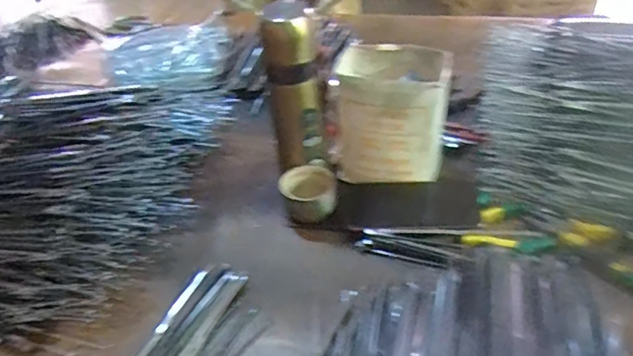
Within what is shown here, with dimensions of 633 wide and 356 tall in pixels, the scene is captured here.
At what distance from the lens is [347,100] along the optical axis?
54.9 centimetres

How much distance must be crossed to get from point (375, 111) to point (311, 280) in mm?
199

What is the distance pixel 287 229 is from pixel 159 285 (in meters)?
0.160

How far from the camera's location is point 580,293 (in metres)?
0.454

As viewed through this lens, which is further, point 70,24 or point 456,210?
point 70,24

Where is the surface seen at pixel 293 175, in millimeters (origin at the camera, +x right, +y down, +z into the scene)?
(-27, -3, 598)

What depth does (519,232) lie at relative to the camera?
0.567 metres

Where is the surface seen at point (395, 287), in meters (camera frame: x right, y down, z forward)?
(0.082, 0.113, 0.514)

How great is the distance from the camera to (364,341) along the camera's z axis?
0.472 meters

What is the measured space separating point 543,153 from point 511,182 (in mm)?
49

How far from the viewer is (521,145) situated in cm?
59.7

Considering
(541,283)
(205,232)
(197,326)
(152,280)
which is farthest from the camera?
(205,232)

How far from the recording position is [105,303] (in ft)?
1.692

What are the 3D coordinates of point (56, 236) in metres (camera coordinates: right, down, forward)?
(-0.268, 0.060, 0.512)

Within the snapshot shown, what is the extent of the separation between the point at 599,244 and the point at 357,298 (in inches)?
10.27

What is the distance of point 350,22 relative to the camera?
0.909 meters

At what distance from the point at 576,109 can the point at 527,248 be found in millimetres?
175

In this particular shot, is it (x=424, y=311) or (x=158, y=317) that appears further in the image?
(x=158, y=317)

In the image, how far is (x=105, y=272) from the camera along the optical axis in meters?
0.526

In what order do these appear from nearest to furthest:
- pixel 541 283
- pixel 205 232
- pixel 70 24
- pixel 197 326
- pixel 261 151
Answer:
1. pixel 541 283
2. pixel 197 326
3. pixel 205 232
4. pixel 261 151
5. pixel 70 24

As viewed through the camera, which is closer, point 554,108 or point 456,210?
point 554,108

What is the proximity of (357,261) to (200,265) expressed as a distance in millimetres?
182

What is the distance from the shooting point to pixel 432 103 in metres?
0.529
